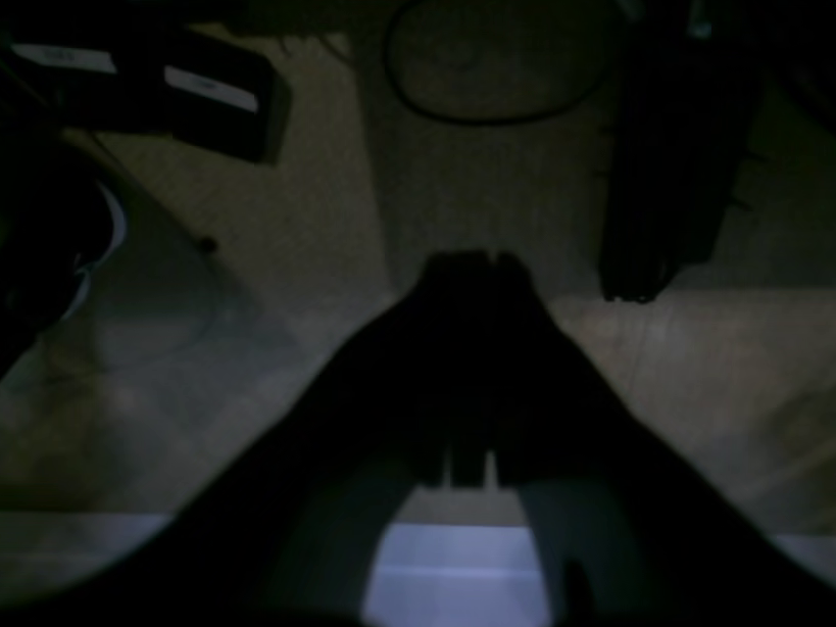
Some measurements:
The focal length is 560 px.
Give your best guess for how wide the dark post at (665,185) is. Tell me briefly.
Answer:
The real width of the dark post at (665,185) is roughly 12.2 centimetres.
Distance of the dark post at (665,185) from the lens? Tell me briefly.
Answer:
Relative to the camera, the dark post at (665,185) sits at a depth of 55.0 centimetres.
